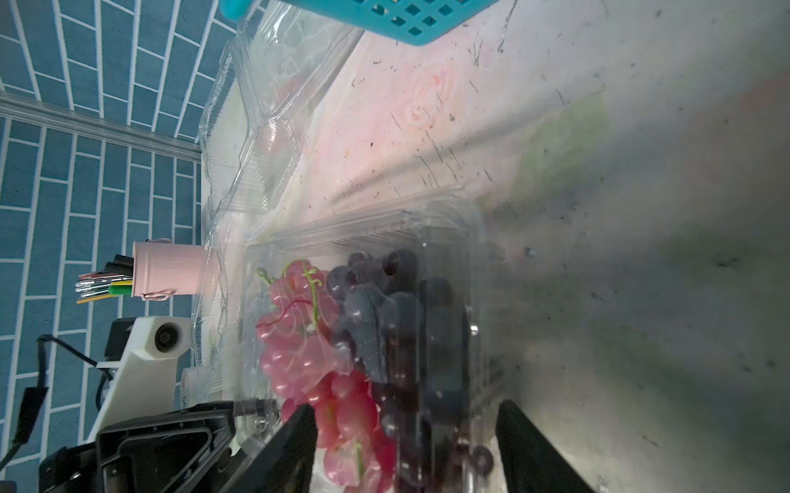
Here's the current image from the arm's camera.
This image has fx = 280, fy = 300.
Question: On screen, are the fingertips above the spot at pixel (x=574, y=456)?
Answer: yes

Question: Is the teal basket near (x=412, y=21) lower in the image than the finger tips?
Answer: no

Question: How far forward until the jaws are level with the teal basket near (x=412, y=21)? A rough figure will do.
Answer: 13cm

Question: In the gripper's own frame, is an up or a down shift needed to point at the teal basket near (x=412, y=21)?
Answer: up

